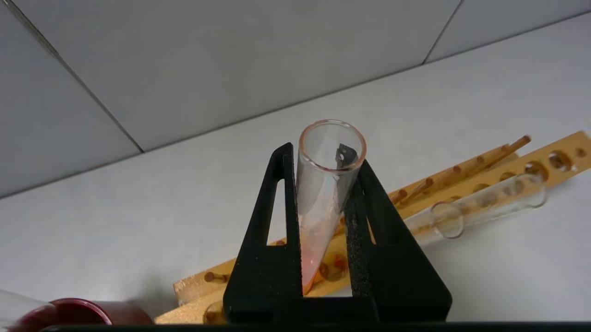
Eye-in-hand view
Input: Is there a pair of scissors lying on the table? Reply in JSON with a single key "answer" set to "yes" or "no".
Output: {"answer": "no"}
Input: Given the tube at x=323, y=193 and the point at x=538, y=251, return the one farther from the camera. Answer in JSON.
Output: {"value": "point at x=538, y=251"}
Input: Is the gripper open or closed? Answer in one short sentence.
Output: The gripper is closed around a clear tube.
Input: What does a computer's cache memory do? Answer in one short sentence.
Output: It keeps frequently used data close at hand so the processor can get it faster.
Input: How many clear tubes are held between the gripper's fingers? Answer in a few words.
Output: Just one tube.
